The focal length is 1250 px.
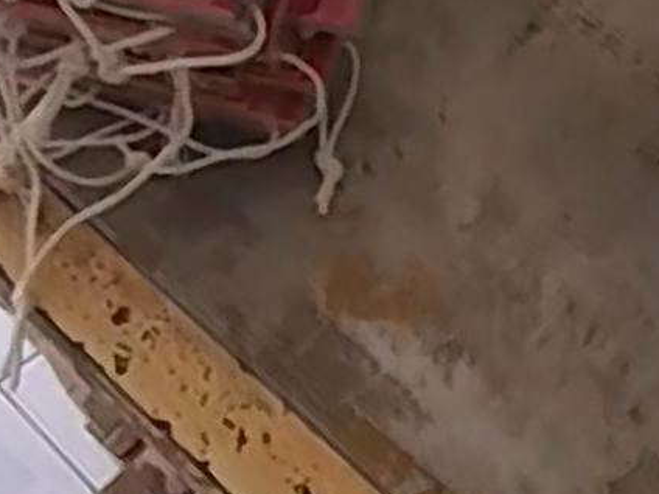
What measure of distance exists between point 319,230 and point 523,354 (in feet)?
0.28

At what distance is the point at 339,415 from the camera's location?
413 millimetres

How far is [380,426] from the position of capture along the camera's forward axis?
0.41 m

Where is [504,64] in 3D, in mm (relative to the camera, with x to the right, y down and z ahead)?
(69, -72, 496)

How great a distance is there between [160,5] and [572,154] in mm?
167

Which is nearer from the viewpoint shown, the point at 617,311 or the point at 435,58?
the point at 617,311

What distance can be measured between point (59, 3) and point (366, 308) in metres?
0.14

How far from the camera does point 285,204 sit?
17.86 inches

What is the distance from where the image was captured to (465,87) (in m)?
0.49

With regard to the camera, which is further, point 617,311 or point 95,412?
point 95,412

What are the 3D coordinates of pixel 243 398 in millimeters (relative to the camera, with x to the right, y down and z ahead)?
(-29, 51, 419)

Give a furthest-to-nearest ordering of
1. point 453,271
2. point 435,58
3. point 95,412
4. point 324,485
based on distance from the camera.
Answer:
point 95,412, point 435,58, point 453,271, point 324,485

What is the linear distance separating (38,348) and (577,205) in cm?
108.1

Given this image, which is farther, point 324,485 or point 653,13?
point 653,13

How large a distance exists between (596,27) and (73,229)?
22.4 centimetres

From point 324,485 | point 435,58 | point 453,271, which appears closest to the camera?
point 324,485

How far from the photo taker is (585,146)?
1.553ft

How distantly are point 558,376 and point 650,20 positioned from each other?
6.71 inches

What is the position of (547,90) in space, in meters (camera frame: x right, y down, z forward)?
(0.085, -0.061, 0.489)

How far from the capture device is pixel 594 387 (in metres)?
0.42

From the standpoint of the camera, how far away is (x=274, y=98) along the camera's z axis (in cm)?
44.0

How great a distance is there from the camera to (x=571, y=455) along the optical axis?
1.338 feet

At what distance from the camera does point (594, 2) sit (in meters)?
0.51
